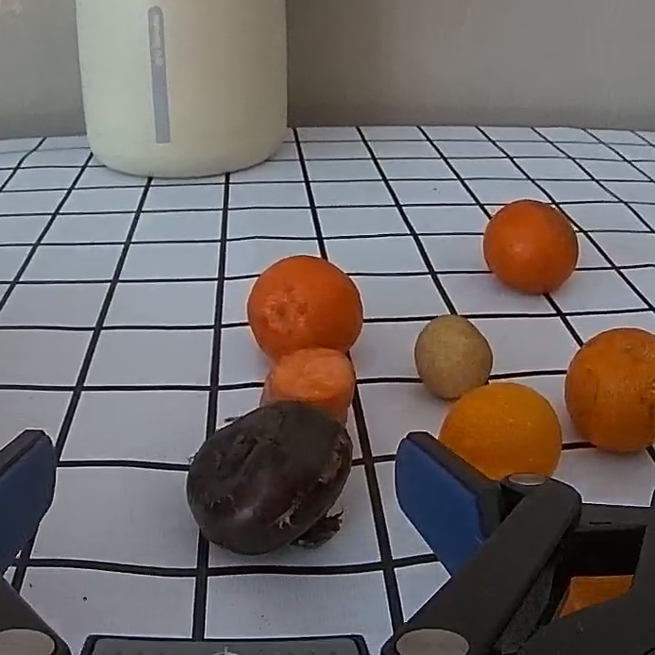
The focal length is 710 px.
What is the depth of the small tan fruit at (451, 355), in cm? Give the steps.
Physical size ≈ 2.4 cm
Edge pixels: (419, 374), (485, 337)
Size in pixels = √((485 − 419)² + (374 − 337)²) = 76 px
Depth = focal length × physical size ÷ size in pixels = 710 × 2.4 ÷ 76 = 22.4 cm
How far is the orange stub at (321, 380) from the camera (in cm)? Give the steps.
Physical size ≈ 2.5 cm
Edge pixels: (272, 367), (354, 390)
Size in pixels = √((354 − 272)² + (390 − 367)²) = 85 px
Depth = focal length × physical size ÷ size in pixels = 710 × 2.5 ÷ 85 = 20.9 cm
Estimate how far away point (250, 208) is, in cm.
37.7
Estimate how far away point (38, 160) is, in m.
0.467
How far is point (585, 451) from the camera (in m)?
0.193
